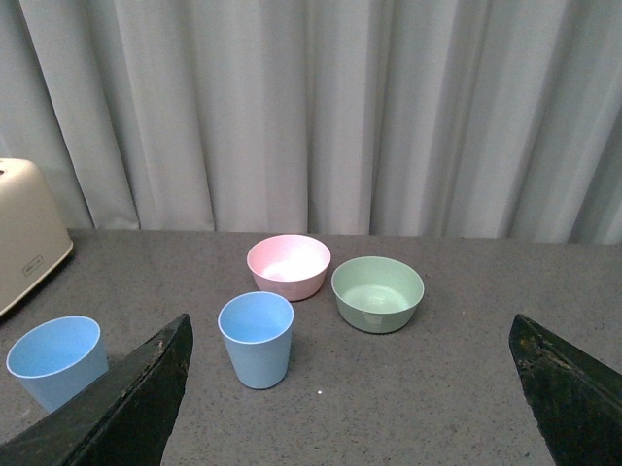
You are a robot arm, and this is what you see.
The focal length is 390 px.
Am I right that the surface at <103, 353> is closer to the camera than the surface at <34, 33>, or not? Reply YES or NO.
YES.
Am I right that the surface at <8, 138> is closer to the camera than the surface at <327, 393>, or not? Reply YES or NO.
NO.
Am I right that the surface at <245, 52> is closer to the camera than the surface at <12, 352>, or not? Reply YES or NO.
NO.
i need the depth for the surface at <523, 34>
54.8 cm.
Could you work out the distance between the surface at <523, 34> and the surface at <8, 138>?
80.4 cm.
